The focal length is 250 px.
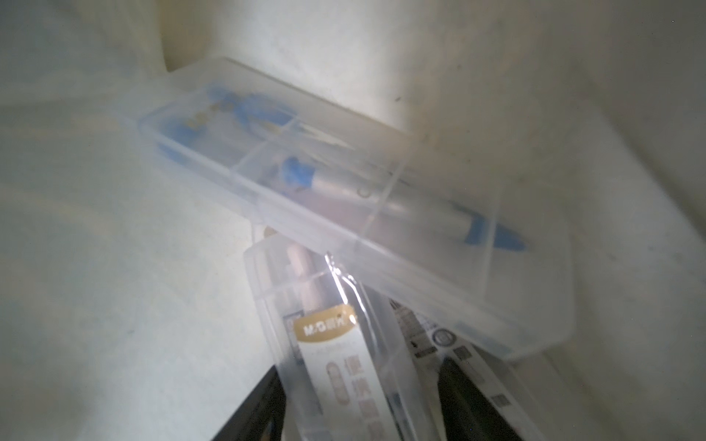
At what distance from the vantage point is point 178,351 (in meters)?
0.091

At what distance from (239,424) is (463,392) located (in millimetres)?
64

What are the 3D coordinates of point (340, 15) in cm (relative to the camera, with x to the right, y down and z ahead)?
(-0.5, -6.5, 8.1)

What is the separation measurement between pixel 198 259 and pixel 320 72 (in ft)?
0.259

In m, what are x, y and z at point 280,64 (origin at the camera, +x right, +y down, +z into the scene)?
(-0.027, -0.055, 0.090)

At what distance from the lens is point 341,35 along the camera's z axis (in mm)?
83

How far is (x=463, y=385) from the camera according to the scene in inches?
3.06

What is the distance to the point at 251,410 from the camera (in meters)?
0.069

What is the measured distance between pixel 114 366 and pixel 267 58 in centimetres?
11.3

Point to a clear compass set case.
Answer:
(344,362)

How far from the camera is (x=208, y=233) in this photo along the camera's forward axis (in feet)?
0.313

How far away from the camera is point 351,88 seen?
89 mm

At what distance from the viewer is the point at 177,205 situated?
9.3 centimetres

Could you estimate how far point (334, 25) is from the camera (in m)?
0.083

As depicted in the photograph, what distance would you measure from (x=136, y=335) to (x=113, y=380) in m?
0.014
